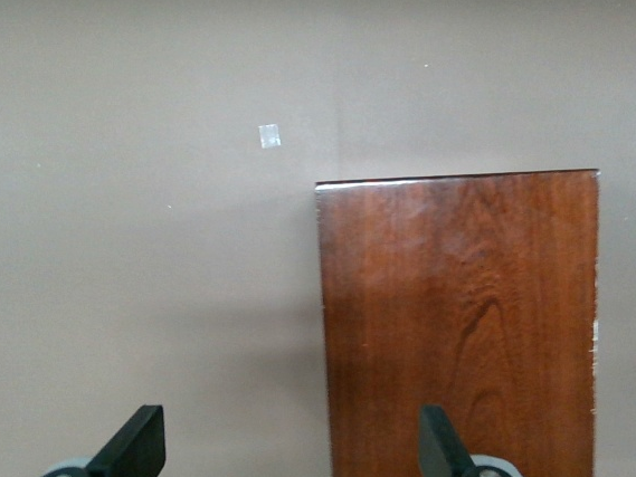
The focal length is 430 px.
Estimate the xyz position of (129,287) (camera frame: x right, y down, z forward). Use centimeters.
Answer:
(-26.0, 6.8, 59.4)

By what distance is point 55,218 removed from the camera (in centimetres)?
58.5

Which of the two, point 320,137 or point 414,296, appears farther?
point 320,137

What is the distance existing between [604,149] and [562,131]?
64 millimetres

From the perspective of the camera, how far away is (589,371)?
1.315 feet

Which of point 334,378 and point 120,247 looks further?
point 120,247

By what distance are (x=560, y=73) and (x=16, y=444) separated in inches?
36.12

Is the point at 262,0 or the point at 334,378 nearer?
the point at 334,378

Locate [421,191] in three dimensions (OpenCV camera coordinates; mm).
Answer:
(92, -41, 385)

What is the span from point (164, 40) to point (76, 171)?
209 mm

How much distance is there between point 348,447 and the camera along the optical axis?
400 millimetres

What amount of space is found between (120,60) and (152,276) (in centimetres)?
28.8

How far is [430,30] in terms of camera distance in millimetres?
578

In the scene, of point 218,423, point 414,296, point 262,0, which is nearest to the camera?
point 414,296

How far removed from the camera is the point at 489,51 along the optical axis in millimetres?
582

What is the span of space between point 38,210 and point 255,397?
39.2cm

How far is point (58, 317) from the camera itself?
595mm

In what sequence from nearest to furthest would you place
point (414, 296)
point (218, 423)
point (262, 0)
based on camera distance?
point (414, 296), point (262, 0), point (218, 423)

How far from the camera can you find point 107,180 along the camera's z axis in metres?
0.583

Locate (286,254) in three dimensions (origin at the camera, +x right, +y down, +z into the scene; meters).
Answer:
(-0.043, 0.022, 0.595)

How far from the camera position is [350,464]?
0.402m

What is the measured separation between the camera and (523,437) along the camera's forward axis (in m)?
0.405

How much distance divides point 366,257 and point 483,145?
0.308 metres
